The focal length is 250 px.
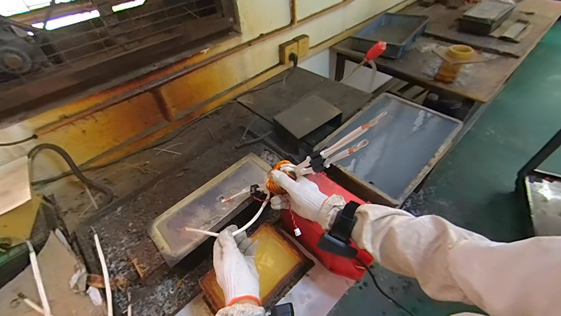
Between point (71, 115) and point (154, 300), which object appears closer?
point (154, 300)

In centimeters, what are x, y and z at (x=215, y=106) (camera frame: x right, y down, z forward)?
(-29.3, -23.2, 110.0)

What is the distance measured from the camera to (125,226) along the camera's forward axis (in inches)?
27.66

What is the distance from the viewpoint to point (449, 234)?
1.134 ft

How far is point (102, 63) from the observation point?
29.66 inches

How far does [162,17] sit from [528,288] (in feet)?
3.414

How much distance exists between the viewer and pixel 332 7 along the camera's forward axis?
1416mm

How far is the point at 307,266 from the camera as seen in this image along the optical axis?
582 millimetres

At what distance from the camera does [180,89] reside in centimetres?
95.9

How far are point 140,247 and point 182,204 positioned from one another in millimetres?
133

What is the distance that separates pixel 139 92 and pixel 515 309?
3.353ft

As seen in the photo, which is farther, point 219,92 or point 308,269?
point 219,92

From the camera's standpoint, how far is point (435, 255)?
1.154 feet

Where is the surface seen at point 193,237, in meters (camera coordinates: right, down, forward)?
(-0.204, 0.185, 0.576)

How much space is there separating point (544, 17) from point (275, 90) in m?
2.008

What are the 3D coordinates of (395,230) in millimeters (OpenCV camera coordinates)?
(183, 115, 391)

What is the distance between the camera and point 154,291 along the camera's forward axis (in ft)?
1.898

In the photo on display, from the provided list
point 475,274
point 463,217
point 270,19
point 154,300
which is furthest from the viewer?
point 463,217

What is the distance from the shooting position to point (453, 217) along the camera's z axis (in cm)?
169.0

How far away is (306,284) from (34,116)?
876mm

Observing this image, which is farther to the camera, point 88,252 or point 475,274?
point 88,252

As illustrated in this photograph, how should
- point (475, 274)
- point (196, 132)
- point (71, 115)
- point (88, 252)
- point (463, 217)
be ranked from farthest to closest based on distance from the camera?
point (463, 217) → point (196, 132) → point (71, 115) → point (88, 252) → point (475, 274)

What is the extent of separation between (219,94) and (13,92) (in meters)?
0.636
